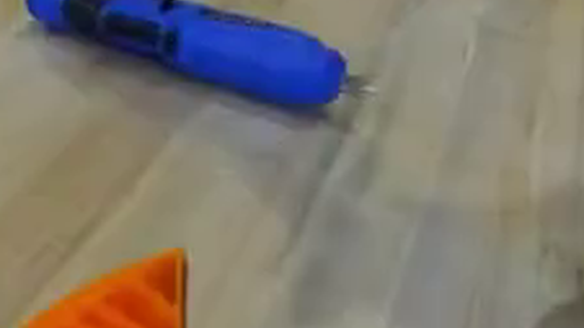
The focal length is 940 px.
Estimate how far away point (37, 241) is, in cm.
44.7
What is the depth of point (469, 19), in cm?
76.9
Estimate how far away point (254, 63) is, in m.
0.571
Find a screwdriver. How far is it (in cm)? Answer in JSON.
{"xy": [182, 32], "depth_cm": 57.7}
